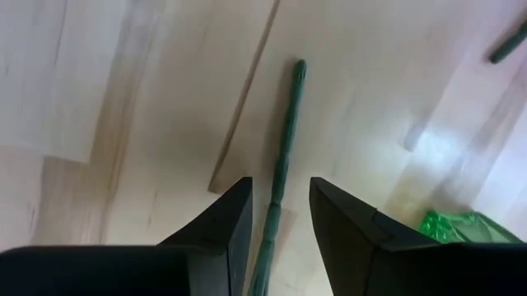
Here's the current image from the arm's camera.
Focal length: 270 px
Which of the gripper's sides, left or right, faces the green vase from the wrist camera's view? -> right
If a hand at the photo's centre retreats from the green vase, does it go left or right? -> left
